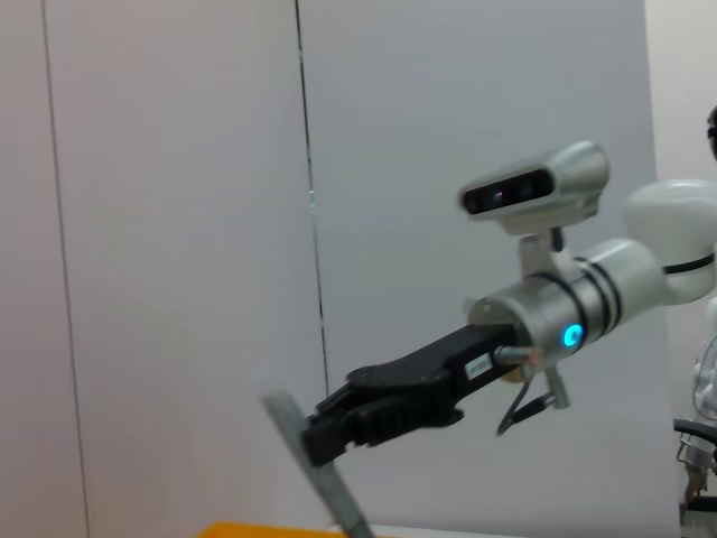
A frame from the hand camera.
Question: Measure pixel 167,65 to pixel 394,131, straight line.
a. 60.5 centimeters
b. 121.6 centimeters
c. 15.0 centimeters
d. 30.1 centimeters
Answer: d. 30.1 centimeters

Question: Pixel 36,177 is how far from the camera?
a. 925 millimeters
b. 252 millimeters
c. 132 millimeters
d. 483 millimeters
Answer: d. 483 millimeters

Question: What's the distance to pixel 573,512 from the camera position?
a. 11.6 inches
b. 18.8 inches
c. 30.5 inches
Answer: c. 30.5 inches

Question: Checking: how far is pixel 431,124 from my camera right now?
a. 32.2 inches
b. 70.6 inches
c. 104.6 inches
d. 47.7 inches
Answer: a. 32.2 inches

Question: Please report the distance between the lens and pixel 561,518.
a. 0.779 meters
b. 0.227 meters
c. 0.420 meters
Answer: a. 0.779 meters

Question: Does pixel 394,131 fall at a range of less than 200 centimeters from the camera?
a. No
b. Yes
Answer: b. Yes

